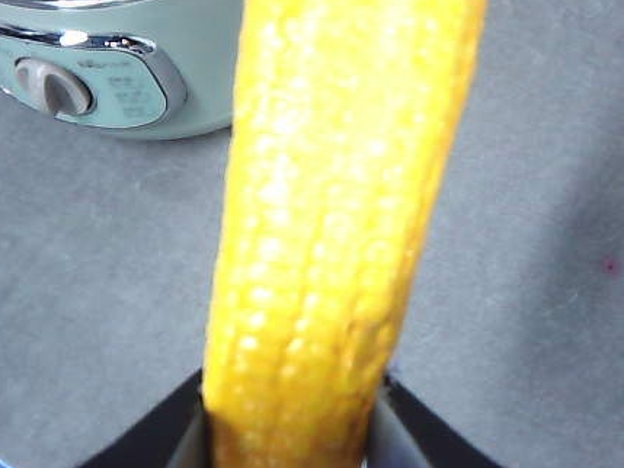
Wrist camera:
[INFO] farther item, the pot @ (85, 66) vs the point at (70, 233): The point at (70, 233).
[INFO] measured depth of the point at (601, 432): 335 mm.
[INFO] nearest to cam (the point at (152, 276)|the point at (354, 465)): The point at (354, 465).
